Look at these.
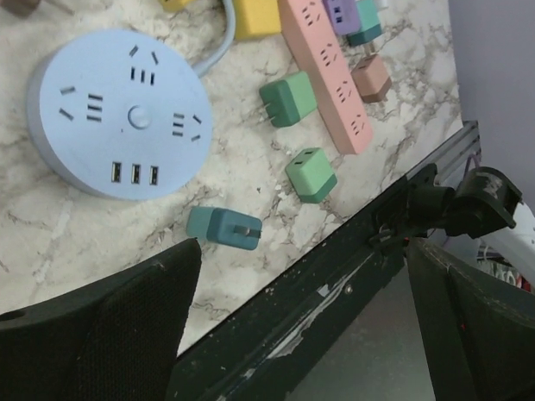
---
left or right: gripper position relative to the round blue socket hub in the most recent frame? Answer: Right
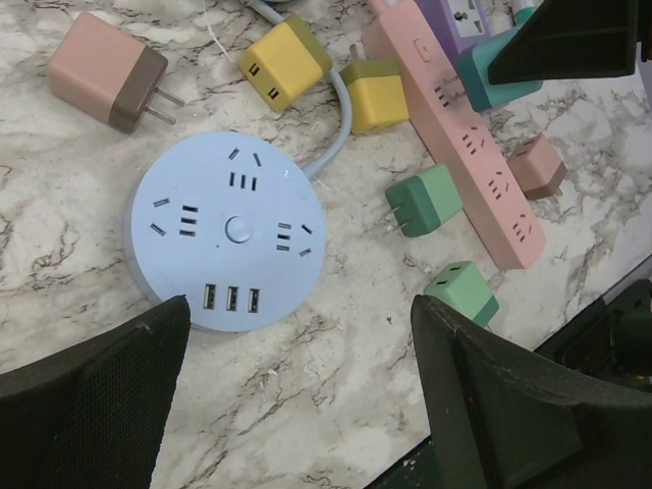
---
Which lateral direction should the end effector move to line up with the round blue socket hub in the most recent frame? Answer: Left
